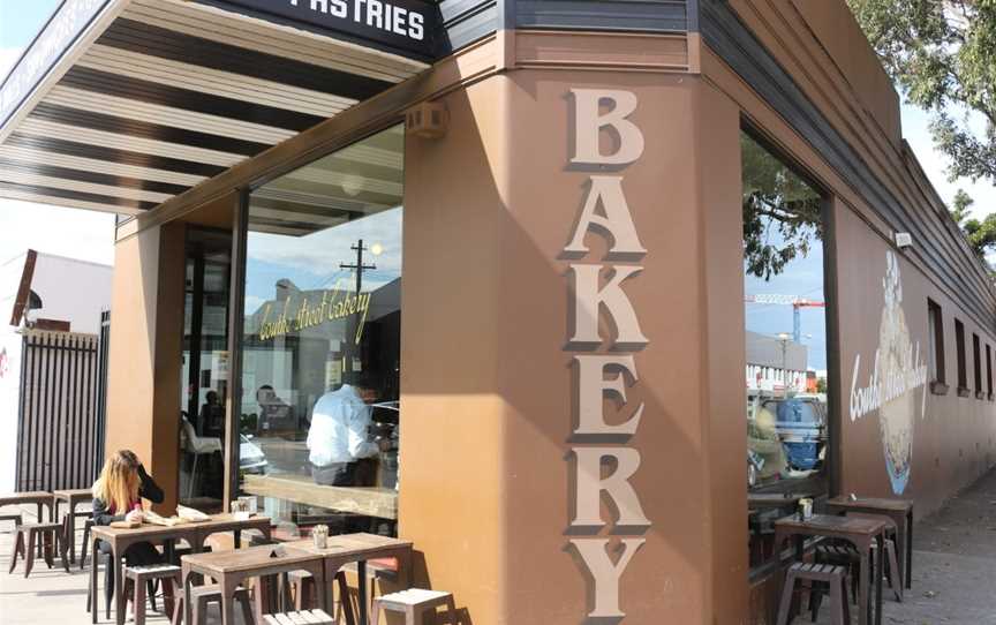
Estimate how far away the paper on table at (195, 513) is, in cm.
635.5
